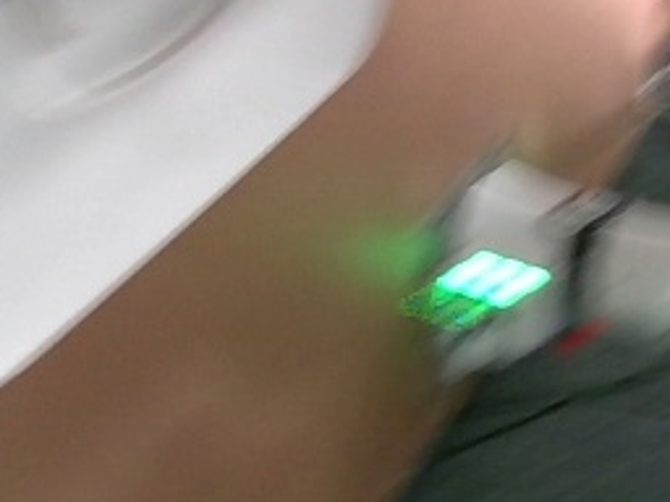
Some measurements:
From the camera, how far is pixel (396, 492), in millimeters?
Around 1080 millimeters.
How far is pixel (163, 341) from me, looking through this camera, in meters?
Around 0.664 meters.
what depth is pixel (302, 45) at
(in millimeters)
It's about 453 millimeters away.
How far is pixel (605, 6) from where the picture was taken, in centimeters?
131.8 centimeters from the camera.
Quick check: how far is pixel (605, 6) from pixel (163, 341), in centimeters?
About 88.3 centimeters apart.
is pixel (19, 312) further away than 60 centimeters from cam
nope
